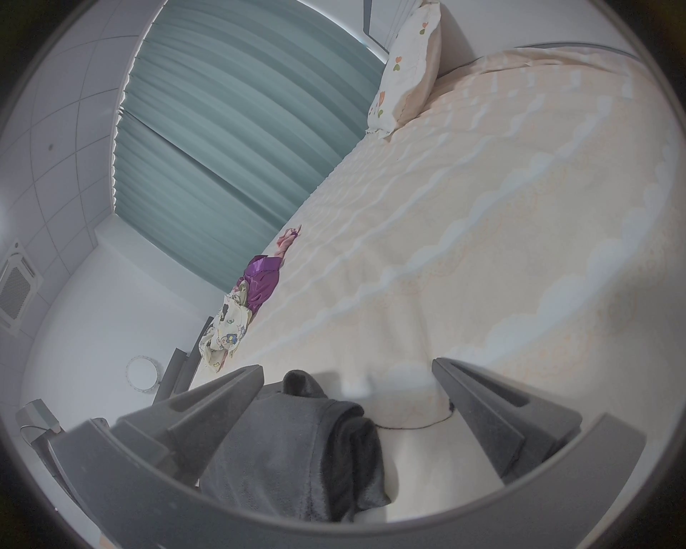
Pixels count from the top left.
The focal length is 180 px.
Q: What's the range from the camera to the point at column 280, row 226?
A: The camera is 176 cm from the point at column 280, row 226.
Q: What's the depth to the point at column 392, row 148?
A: 34 cm.
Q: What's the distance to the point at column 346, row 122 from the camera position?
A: Approximately 112 cm.
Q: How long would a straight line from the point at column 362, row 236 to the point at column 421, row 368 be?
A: Close to 16 cm.
